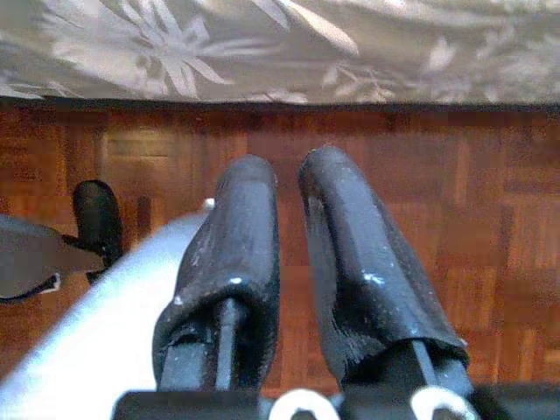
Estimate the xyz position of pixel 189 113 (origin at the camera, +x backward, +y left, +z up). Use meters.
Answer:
(-0.649, 0.163, 0.175)

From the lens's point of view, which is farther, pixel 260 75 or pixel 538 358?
pixel 538 358

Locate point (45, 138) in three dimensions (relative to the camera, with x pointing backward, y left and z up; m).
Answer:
(-0.643, 0.430, 0.128)

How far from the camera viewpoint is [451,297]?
749 mm

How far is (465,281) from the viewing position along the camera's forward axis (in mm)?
744

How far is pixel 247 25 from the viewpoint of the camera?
1.040ft

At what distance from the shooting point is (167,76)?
16.02 inches

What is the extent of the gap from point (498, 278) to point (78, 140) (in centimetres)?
90.2

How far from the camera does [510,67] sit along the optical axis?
41.5 cm

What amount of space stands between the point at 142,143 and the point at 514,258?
0.807m

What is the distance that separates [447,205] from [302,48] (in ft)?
1.683

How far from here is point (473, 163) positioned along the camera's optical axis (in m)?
0.706

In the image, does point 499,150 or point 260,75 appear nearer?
point 260,75

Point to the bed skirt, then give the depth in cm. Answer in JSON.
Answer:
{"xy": [262, 52], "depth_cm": 36.1}

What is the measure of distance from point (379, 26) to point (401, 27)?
0.023m

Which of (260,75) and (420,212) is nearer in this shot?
(260,75)

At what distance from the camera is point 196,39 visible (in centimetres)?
33.7

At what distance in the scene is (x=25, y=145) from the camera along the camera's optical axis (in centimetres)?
64.4
